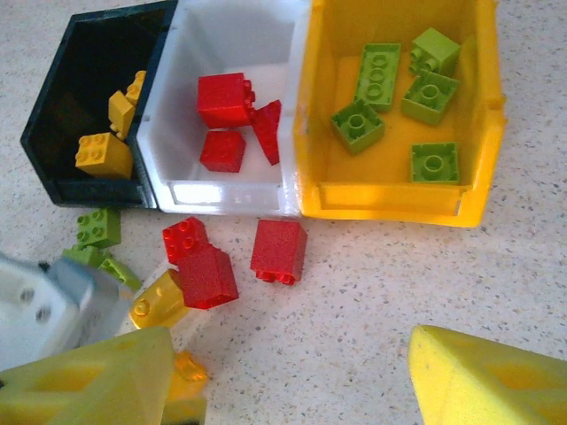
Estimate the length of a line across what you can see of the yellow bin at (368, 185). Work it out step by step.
Real size ≈ 12.0 cm
Edges: (297, 113), (503, 113)
Size in the image = 503 - 297 = 206 px
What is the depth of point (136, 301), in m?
0.271
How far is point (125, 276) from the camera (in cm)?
28.8
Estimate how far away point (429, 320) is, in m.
0.237
